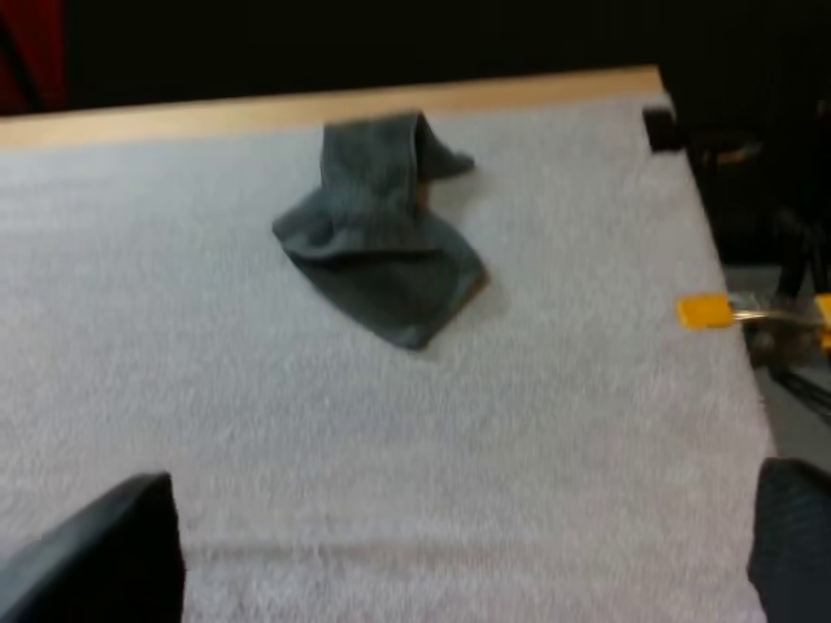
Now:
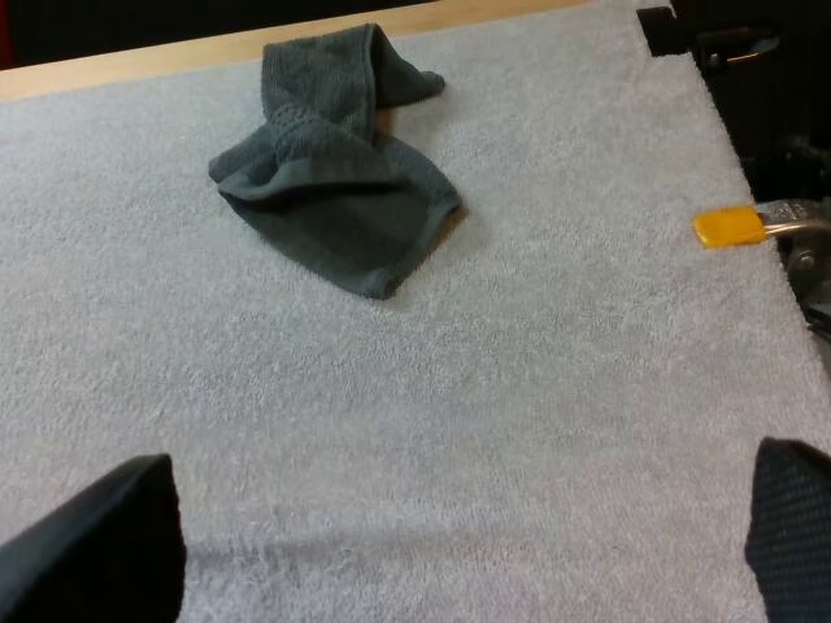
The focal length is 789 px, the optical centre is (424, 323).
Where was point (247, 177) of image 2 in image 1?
[307, 238]
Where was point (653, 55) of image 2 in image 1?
[653, 151]
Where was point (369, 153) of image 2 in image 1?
[411, 226]
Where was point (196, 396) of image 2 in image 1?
[260, 421]
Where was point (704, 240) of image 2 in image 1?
[684, 321]
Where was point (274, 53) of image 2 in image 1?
[334, 134]
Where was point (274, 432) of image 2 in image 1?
[325, 456]
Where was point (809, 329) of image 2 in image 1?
[761, 401]
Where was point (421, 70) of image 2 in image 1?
[454, 153]
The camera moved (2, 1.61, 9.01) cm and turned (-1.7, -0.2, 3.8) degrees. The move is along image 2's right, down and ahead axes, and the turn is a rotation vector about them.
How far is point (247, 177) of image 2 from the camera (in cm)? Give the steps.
Match in image 1: (307, 238)
Lens distortion: small
With the camera's turn undone = (307, 238) rotated by (1.7, 0.2, -3.8) degrees = (303, 222)
Parallax in x = 303 − 247 = 56 px
Pixels from centre = 303 − 424 = -121 px
Depth = (focal length × move right − pixels from centre × move ahead) ÷ parallax = (789 × 2 − (-121) × 9.01) ÷ 56 = (1578 − (-1090.21)) ÷ 56 = 2668.21 ÷ 56 = 47.6 cm
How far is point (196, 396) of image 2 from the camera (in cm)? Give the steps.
Match in image 1: (260, 421)
Lens distortion: small
With the camera's turn undone = (260, 421) rotated by (1.7, 0.2, -3.8) degrees = (269, 408)
Parallax in x = 269 − 196 = 73 px
Pixels from centre = 269 − 424 = -155 px
Depth = (focal length × move right − pixels from centre × move ahead) ÷ parallax = (789 × 2 − (-155) × 9.01) ÷ 73 = (1578 − (-1396.55)) ÷ 73 = 2974.55 ÷ 73 = 40.7 cm
